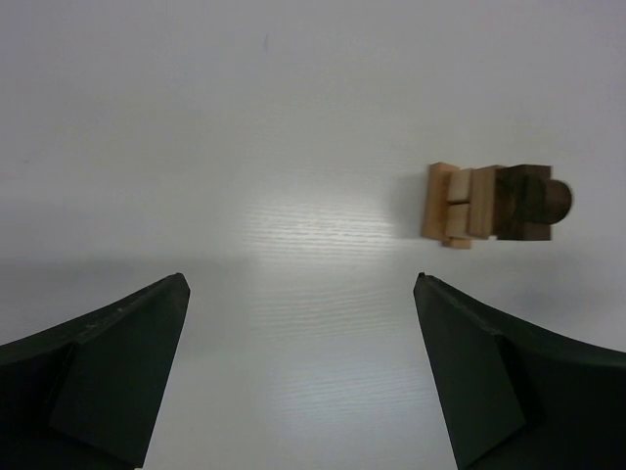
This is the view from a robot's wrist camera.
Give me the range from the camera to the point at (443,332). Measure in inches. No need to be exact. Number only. 5
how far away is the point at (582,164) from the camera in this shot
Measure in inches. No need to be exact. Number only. 18
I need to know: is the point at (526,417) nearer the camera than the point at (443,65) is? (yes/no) Yes.
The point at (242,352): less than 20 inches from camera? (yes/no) Yes.
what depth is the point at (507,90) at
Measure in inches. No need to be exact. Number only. 16
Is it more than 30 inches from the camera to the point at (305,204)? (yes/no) No.
